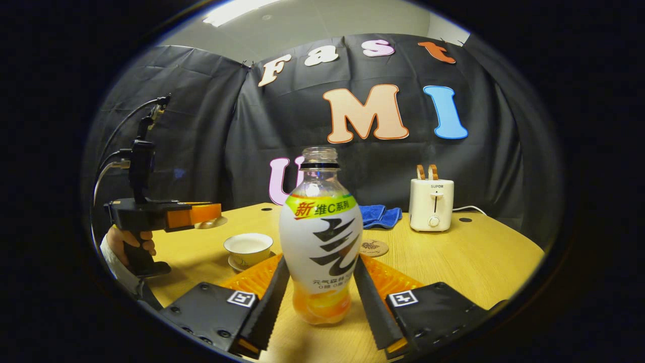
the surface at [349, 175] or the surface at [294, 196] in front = surface at [294, 196]
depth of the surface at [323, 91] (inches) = 27.0
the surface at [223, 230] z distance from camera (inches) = 16.9
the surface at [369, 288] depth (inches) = 3.2
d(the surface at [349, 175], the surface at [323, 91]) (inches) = 20.0
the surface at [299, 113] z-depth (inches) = 30.0
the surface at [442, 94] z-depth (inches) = 17.0
